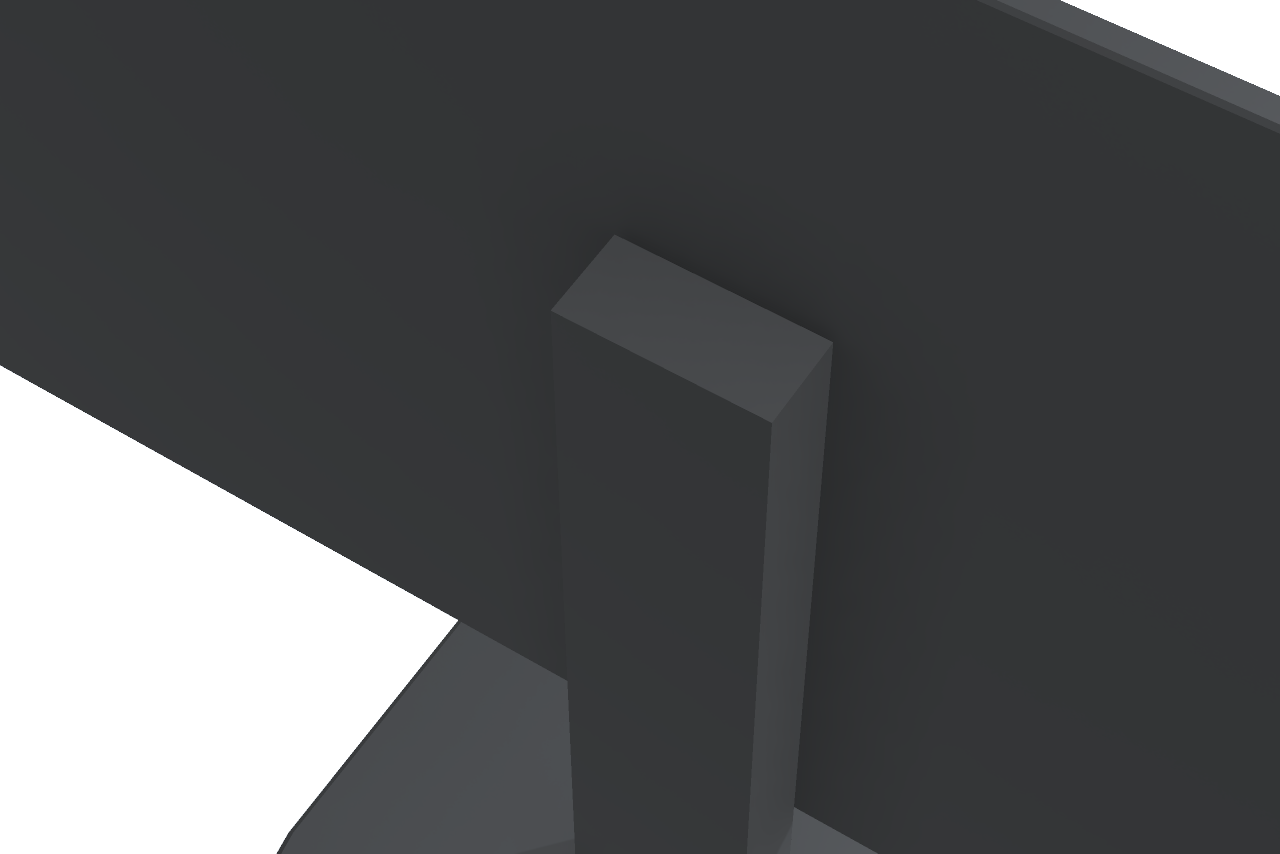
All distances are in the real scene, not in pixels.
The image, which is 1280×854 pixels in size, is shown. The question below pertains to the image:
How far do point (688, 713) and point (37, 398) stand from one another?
32.8 centimetres

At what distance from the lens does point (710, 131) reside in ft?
1.894

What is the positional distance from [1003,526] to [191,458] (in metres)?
0.297

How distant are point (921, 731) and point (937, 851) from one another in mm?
54

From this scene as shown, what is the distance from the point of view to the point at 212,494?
3.021ft

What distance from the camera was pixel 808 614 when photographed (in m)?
0.688

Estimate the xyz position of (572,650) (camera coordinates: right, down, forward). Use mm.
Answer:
(-17, 56, 717)

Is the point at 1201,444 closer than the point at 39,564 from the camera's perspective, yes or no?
Yes

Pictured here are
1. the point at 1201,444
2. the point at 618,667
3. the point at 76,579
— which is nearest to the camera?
the point at 1201,444

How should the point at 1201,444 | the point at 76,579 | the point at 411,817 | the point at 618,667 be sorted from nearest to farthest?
the point at 1201,444 → the point at 618,667 → the point at 411,817 → the point at 76,579

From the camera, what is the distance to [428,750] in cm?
85.4

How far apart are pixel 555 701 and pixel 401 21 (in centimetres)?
30.5

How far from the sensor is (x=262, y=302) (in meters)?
0.737

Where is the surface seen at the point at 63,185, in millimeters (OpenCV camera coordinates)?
(-152, -64, 753)

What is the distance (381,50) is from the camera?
2.045 feet

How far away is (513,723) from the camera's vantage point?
0.859 m

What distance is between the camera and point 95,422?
0.938 m

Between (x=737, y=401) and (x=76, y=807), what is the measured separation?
343 mm

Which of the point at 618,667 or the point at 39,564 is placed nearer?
the point at 618,667

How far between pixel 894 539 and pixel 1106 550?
0.197 feet

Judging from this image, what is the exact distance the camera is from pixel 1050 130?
51.9 cm

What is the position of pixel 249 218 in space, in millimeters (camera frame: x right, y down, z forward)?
(-97, -52, 710)

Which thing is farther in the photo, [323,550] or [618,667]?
[323,550]
